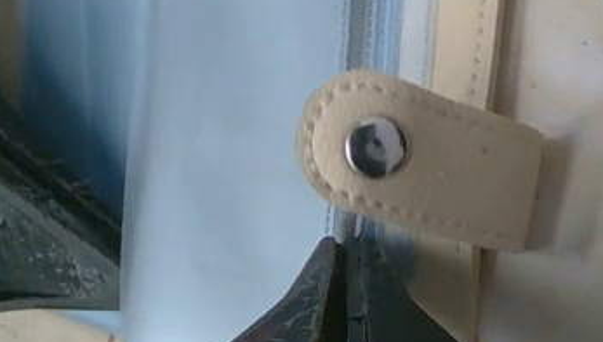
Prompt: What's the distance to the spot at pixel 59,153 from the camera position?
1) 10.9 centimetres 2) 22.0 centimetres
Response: 2

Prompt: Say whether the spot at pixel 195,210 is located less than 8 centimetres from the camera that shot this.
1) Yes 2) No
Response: 2

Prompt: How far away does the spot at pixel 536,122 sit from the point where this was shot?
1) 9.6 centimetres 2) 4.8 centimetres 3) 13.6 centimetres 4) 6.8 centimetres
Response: 3

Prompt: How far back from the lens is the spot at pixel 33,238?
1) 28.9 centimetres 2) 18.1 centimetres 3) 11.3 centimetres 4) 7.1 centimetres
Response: 2

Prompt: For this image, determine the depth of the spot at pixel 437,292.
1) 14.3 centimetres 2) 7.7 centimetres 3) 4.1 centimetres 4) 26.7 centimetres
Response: 1

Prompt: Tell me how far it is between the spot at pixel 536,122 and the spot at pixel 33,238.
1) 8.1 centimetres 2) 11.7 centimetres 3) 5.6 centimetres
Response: 2

